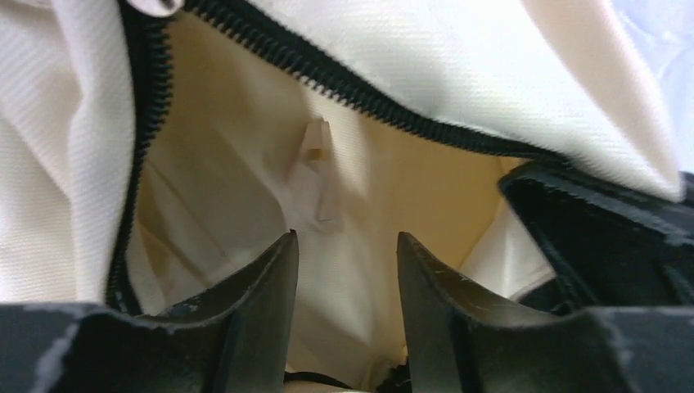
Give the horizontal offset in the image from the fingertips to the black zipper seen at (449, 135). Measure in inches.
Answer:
right by 0.9
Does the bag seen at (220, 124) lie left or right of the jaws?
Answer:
left
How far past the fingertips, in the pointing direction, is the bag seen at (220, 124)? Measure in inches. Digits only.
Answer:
1.1
